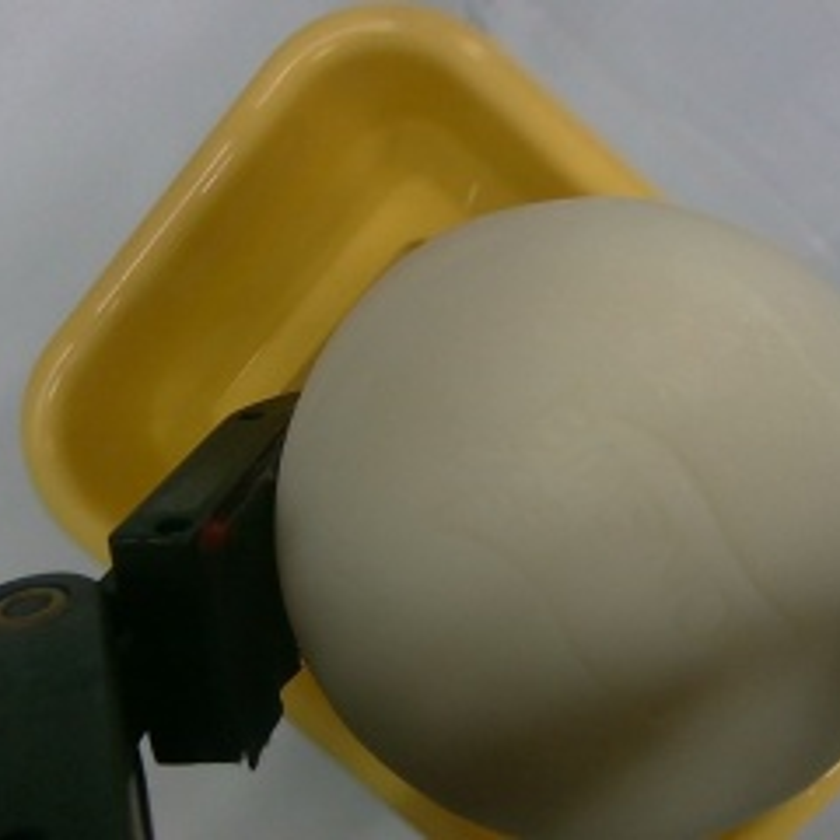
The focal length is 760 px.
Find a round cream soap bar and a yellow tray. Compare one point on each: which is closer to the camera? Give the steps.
Round cream soap bar: at (610, 530), depth ≈ 6.7 cm
Yellow tray: at (390, 131), depth ≈ 11.9 cm
Depths: 6.7 < 11.9
Answer: round cream soap bar
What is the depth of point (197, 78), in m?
0.14
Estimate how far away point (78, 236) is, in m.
0.14
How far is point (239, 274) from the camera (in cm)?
12.3
